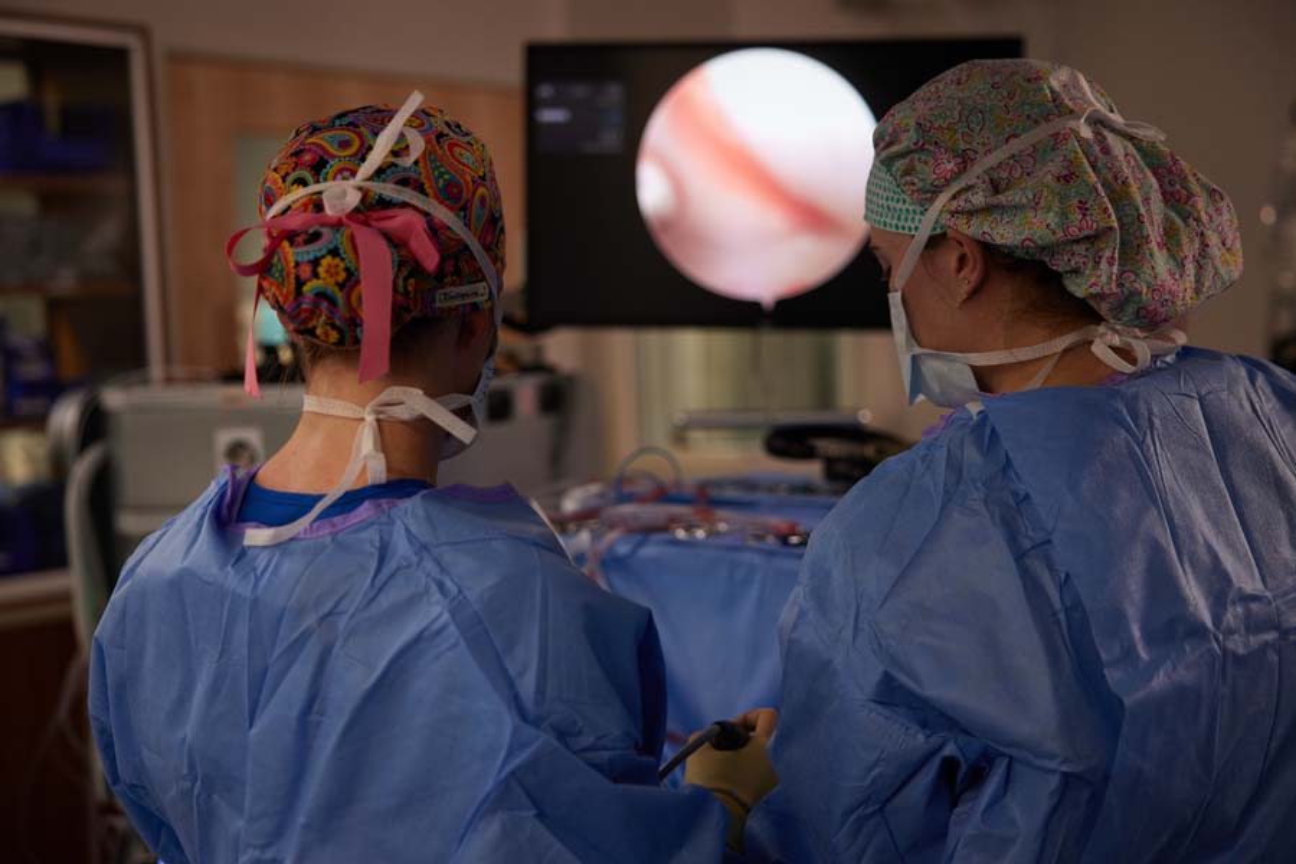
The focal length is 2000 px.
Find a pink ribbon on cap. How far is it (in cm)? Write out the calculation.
Position in the image: (369, 274)
Endpoints: (248, 326), (432, 239)
Span in the image = sqrt((432 - 248)**2 + (326 - 239)**2) = 204 px
Real span ~ 14.9 cm
Depth = focal length * real span / span in the image = 2000 * 14.9 / 204 = 146.1 cm
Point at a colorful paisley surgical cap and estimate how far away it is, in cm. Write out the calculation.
Position in the image: (1054, 187)
Endpoints: (887, 115), (1242, 265)
Span in the image = sqrt((1242 - 887)**2 + (265 - 115)**2) = 385 px
Real span ~ 30.2 cm
Depth = focal length * real span / span in the image = 2000 * 30.2 / 385 = 156.9 cm
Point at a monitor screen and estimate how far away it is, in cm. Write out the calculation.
Position in the image: (712, 180)
Endpoints: (530, 223), (1018, 55)
Span in the image = sqrt((1018 - 530)**2 + (223 - 55)**2) = 516 px
Real span ~ 66.3 cm
Depth = focal length * real span / span in the image = 2000 * 66.3 / 516 = 257.0 cm
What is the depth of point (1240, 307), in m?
3.320
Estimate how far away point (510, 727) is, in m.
1.414
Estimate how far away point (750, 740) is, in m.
1.769
